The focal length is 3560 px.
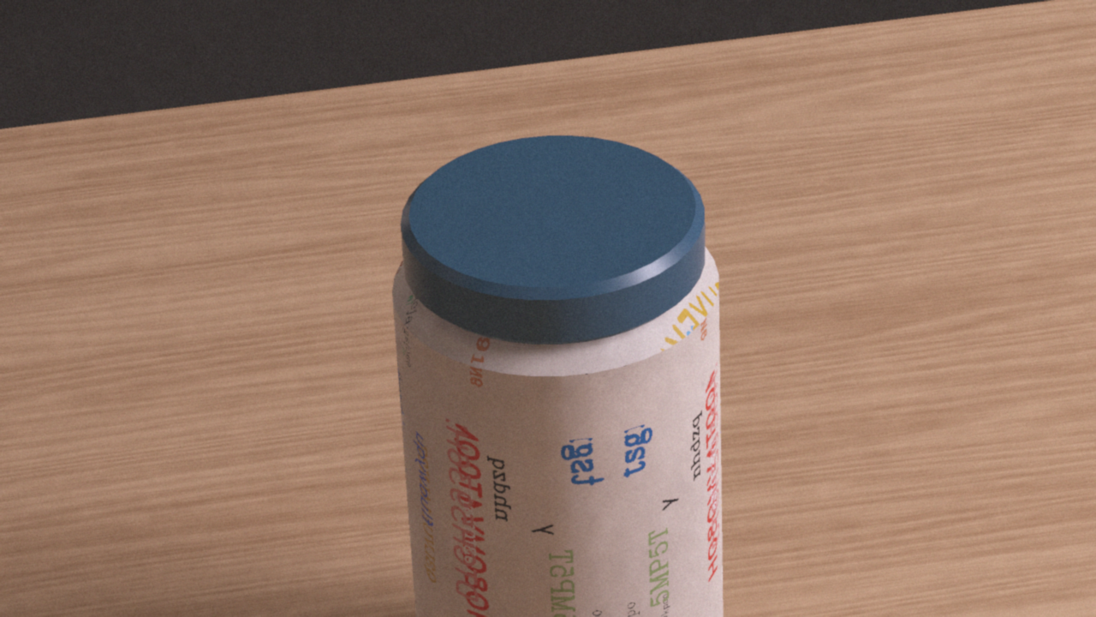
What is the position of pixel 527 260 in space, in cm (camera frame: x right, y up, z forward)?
(-0.5, 1.0, 78.0)

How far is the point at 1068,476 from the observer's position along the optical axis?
0.946 meters

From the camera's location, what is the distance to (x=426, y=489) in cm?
81.6

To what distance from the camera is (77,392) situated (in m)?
0.996

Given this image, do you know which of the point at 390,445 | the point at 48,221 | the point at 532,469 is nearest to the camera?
the point at 532,469

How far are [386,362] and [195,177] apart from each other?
12.1 centimetres

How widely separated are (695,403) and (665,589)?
0.047m

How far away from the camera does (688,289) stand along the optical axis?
79.0cm

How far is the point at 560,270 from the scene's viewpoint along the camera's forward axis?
776 millimetres

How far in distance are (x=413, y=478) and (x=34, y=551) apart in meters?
0.155

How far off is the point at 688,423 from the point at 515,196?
6.4cm

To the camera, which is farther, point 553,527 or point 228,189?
point 228,189

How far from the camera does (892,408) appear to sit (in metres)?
0.975

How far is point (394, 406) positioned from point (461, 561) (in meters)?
0.172

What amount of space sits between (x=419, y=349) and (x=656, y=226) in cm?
5.9

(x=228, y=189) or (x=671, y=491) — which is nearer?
(x=671, y=491)

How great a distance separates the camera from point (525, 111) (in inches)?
43.94

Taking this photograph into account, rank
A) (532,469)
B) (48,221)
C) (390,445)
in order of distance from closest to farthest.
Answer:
(532,469)
(390,445)
(48,221)

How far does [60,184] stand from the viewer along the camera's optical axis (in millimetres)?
1090

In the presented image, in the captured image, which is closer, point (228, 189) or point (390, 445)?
point (390, 445)

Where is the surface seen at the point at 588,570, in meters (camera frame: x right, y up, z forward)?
(0.009, -0.059, 0.808)

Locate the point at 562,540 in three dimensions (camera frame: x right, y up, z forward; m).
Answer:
(0.003, -0.052, 0.803)

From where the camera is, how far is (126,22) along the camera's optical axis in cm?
286.6
